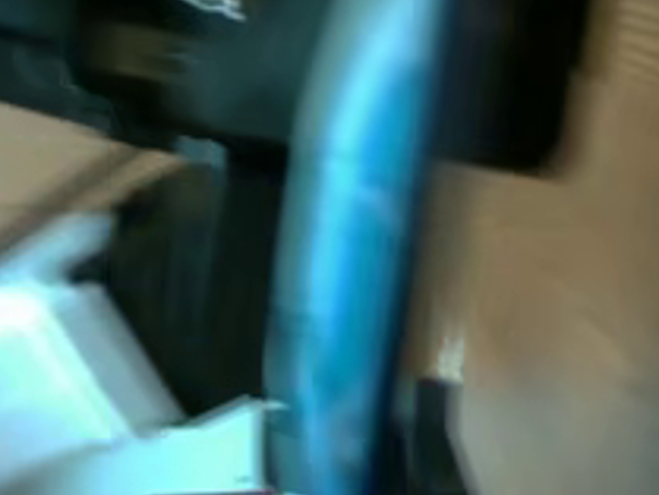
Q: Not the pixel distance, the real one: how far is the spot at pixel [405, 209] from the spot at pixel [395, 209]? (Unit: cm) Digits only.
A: 0.1
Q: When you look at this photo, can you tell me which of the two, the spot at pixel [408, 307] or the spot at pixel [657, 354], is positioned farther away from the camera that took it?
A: spot at pixel [657, 354]
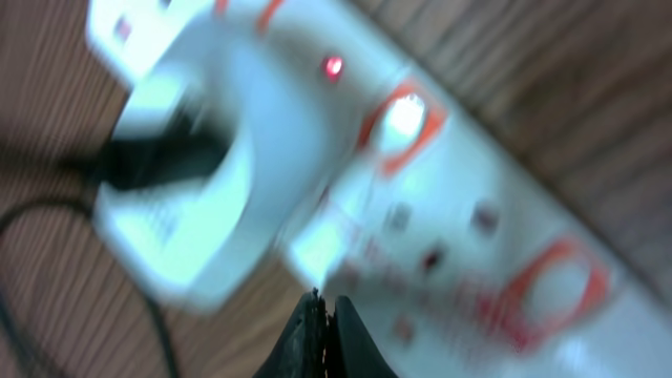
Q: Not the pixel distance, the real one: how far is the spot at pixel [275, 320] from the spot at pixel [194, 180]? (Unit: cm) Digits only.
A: 10.3
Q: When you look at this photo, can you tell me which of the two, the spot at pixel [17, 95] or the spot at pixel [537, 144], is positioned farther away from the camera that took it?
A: spot at pixel [17, 95]
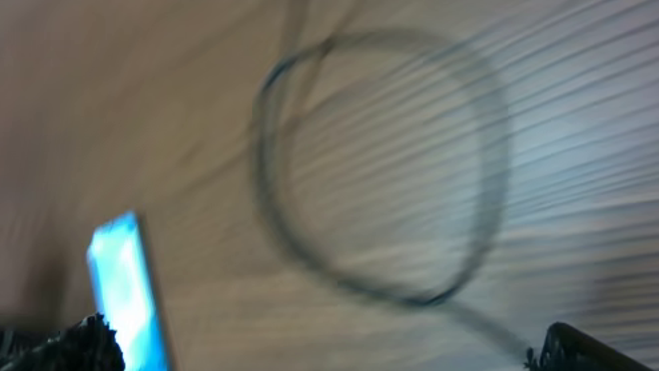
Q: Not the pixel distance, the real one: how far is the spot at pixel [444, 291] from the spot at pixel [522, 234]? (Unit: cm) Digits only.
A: 5.9
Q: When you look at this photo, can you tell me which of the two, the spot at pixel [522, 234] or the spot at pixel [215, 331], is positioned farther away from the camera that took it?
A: spot at pixel [215, 331]
